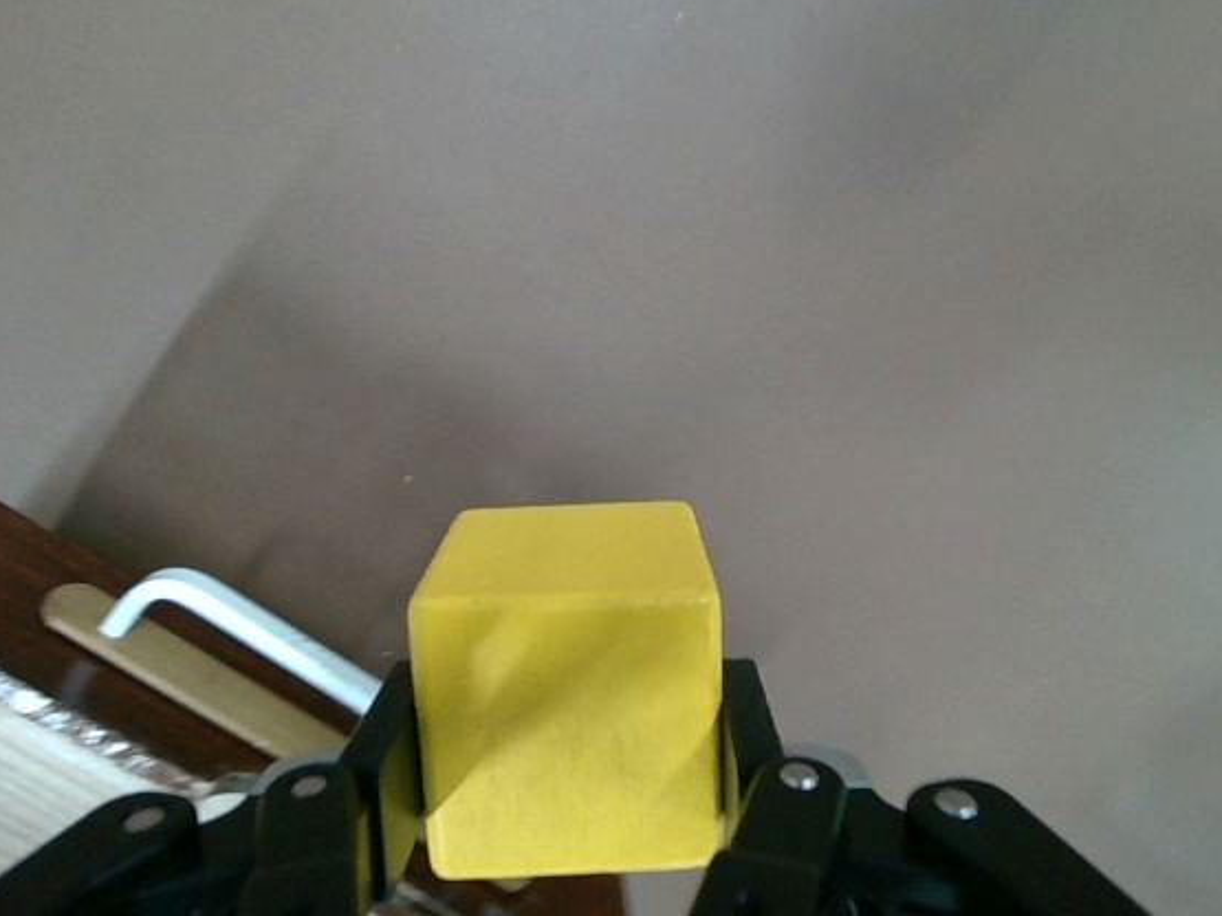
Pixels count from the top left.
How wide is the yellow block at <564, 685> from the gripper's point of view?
around 49 millimeters
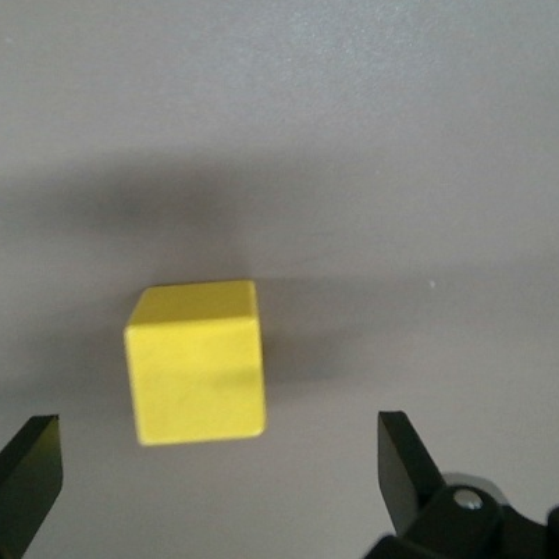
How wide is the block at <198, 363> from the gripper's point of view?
around 50 millimeters
